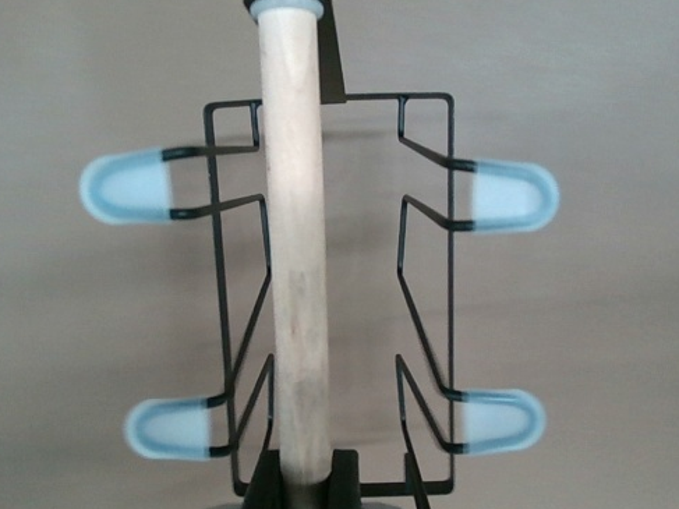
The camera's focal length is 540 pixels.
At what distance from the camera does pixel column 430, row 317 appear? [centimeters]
Maybe 41.0 centimeters.
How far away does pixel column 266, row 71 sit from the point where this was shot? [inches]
Looks like 5.2 inches.
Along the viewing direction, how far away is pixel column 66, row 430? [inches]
About 16.4 inches from the camera.
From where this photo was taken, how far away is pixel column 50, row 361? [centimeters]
Looks like 40.6 centimeters.
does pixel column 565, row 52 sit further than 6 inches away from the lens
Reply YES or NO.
YES
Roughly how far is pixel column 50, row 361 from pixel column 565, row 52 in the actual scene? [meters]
It comes to 0.438 meters.
